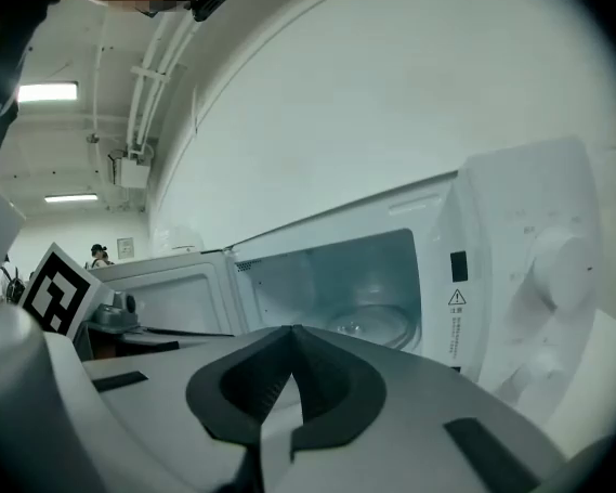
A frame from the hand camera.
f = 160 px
In this picture, how far from the camera is the plate at <368, 323> (cm)? Digits only.
=> 31.3
In this picture, how far from the camera is the spot at <427, 284> (cm)? Digits only.
=> 11.9
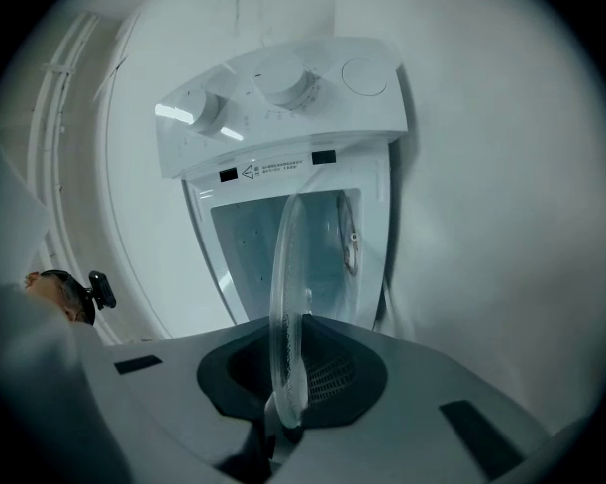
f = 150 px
In this picture, how far from the camera is the spot at <362, 273> (cm)? Digits only.
=> 18.6
In this picture, how far from the camera is the spot at <221, 144> (cm)? Digits only.
=> 10.7
